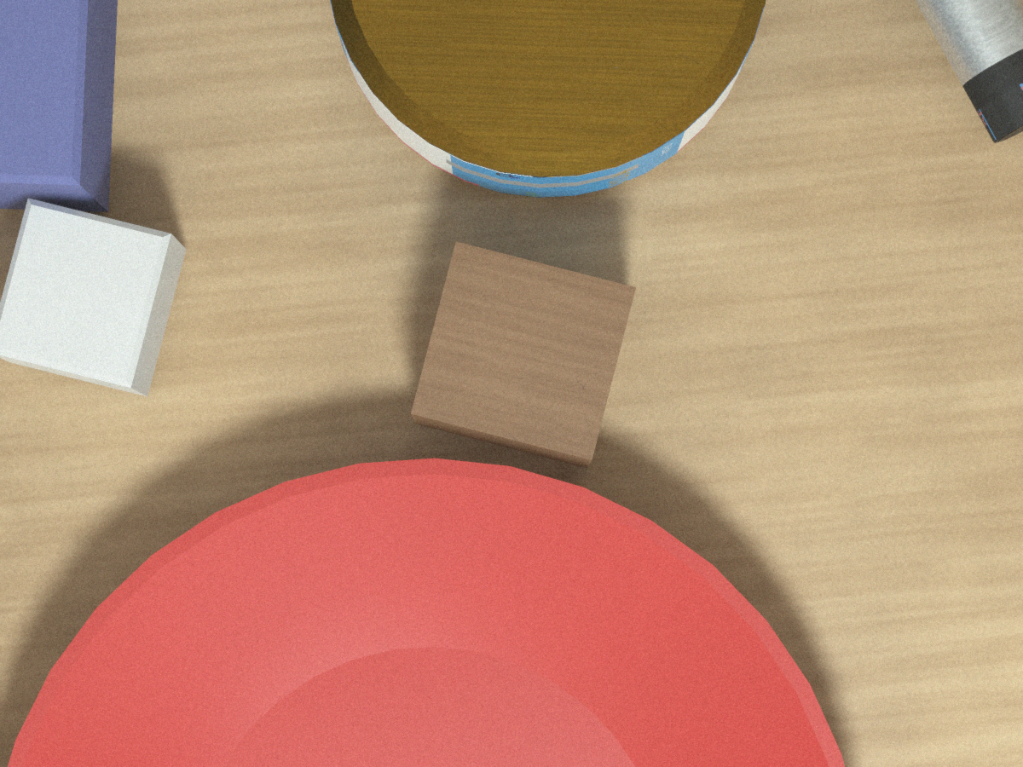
Operator: what depth is the surface at column 902, row 487 at
Reply in plain English.
Robot: It's about 53 centimeters away.
Operator: What is the distance between the camera and the surface at column 968, row 487? Reply in plain English.
Robot: Approximately 53 centimeters.
Operator: What's the z-distance of the block at column 89, row 296 from the camera? Reply in plain English.
Robot: 50 centimeters or so.
Operator: Is it more than 40 centimeters from the camera to the surface at column 788, row 212?
Robot: yes
Operator: For this image, determine the depth of the surface at column 524, row 605. Reply in plain English.
Robot: I'd say 51 centimeters.
Operator: Find out if the surface at column 973, row 577 is farther than 22 centimeters from the camera
Robot: yes
